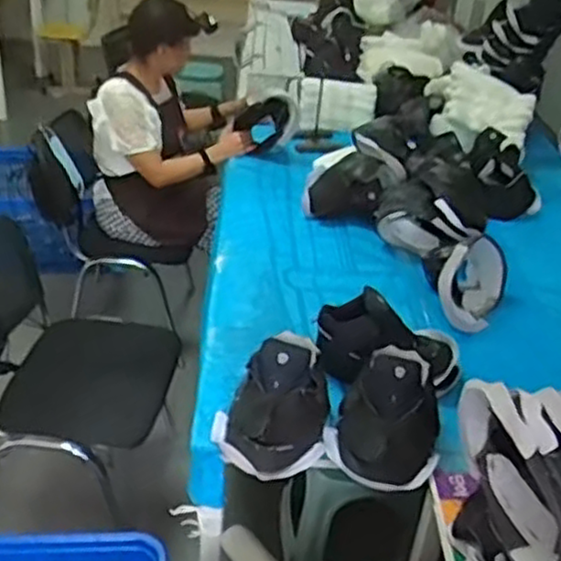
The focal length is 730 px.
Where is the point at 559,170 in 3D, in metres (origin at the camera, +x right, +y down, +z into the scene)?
(0.988, -0.388, 2.605)

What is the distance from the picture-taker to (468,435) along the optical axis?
3.451 ft

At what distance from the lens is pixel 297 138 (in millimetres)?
2532

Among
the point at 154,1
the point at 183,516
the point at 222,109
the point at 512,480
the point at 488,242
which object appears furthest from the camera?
the point at 222,109

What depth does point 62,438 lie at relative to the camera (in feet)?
5.858

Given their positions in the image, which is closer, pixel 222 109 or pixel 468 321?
pixel 468 321

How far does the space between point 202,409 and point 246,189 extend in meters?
1.037

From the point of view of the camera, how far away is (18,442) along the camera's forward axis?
176.6 cm

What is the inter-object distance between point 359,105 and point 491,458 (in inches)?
75.11

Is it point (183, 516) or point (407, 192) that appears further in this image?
point (407, 192)

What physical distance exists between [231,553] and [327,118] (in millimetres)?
1659

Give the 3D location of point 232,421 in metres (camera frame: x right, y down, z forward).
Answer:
(-0.087, 0.256, 1.329)

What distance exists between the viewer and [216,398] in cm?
137.7

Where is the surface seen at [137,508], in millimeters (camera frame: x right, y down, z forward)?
(-440, 702, 2247)

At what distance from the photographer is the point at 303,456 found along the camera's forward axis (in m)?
1.313

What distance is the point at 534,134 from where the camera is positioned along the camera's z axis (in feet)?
8.425

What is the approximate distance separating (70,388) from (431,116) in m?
1.602

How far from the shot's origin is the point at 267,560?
1708 mm

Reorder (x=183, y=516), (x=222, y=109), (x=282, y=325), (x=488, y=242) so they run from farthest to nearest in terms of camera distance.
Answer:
(x=222, y=109), (x=488, y=242), (x=282, y=325), (x=183, y=516)

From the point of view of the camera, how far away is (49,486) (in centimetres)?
242.9

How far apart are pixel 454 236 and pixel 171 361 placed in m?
0.789

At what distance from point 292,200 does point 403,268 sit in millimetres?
475
